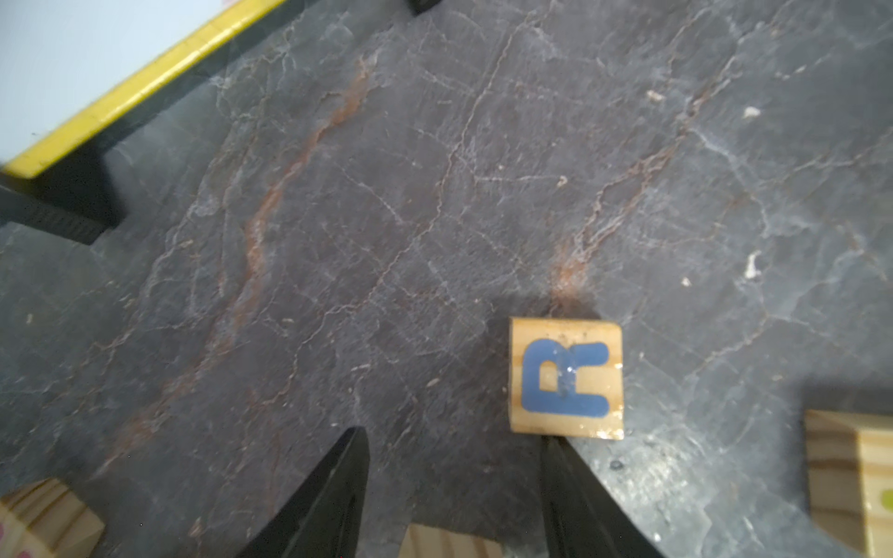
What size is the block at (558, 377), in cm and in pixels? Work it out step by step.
Physical size ≈ 2.9 cm
Edge pixels: (509, 377), (622, 379)
Size in the image = √((622 − 509)² + (379 − 377)²) = 113 px
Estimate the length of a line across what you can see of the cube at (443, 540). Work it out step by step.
Physical size ≈ 2.7 cm
Edge pixels: (403, 540), (489, 540)
Size in the image = 489 − 403 = 86 px
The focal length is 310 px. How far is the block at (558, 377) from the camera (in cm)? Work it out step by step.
Distance = focal length × physical size / size in the image = 310 × 2.9 / 113 = 8.0 cm
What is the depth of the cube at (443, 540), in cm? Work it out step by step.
Distance = focal length × physical size / size in the image = 310 × 2.7 / 86 = 9.7 cm
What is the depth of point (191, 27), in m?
0.10
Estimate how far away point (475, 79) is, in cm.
11.3
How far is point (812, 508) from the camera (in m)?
0.09
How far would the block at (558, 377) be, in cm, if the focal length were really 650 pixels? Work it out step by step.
Distance = focal length × physical size / size in the image = 650 × 2.9 / 113 = 16.7 cm
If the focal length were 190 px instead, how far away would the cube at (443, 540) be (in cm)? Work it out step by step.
Distance = focal length × physical size / size in the image = 190 × 2.7 / 86 = 6.0 cm
